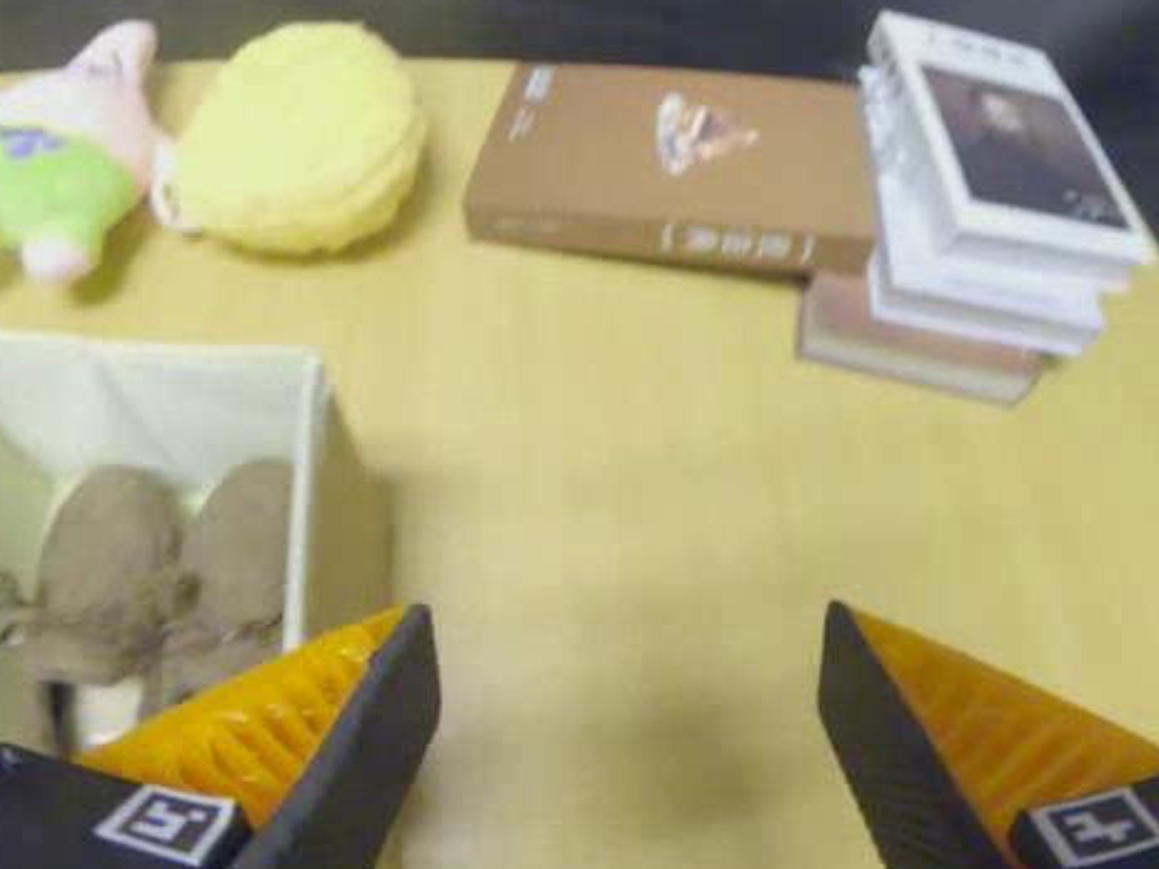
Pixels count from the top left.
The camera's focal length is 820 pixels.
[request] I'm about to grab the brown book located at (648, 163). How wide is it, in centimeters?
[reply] Roughly 26.4 cm.
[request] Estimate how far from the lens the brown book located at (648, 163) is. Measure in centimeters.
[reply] Roughly 53.6 cm.
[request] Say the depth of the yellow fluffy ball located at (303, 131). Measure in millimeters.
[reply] Roughly 445 mm.
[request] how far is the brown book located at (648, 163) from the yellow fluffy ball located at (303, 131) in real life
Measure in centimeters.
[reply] Roughly 22.4 cm.
